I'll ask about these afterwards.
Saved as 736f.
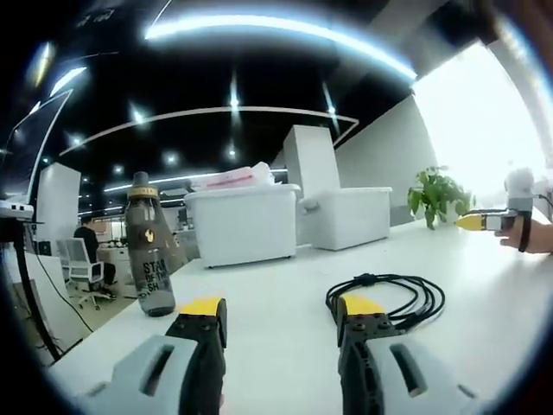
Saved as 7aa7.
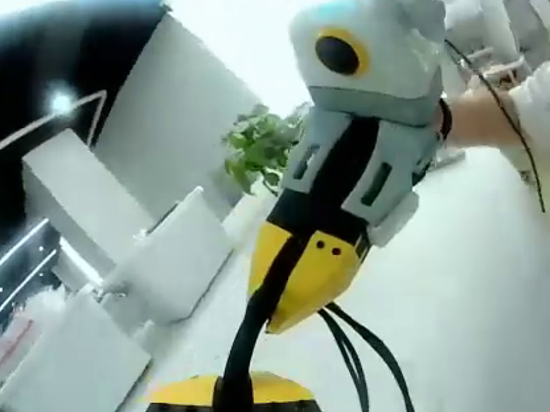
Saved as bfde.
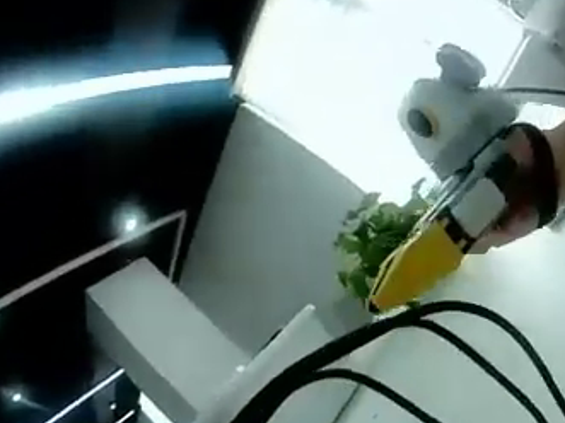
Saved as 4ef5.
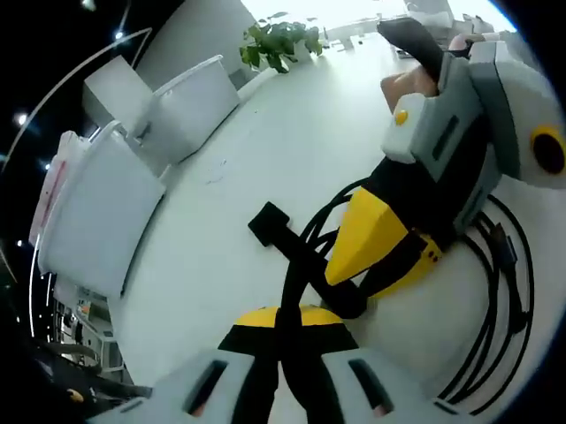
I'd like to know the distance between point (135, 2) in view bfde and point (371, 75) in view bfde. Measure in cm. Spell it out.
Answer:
One hundred sixty-seven centimetres
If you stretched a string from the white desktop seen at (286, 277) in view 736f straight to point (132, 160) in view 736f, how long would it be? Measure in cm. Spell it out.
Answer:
Four hundred ninety centimetres
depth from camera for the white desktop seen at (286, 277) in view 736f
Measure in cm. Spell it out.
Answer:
Forty-three centimetres
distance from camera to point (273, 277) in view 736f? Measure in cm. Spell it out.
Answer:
Forty-four centimetres
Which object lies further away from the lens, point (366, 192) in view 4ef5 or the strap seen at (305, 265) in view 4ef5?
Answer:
The strap seen at (305, 265) in view 4ef5
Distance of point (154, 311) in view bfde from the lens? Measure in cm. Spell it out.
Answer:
Two hundred ninety-five centimetres
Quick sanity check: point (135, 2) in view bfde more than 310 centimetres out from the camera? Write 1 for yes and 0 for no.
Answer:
0
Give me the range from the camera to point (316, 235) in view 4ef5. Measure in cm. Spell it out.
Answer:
Thirteen centimetres
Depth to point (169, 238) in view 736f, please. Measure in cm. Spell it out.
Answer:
Twenty-eight centimetres
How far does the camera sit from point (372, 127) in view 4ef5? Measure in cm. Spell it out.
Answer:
Nineteen centimetres
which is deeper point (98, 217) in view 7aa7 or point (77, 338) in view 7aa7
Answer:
Point (98, 217) in view 7aa7
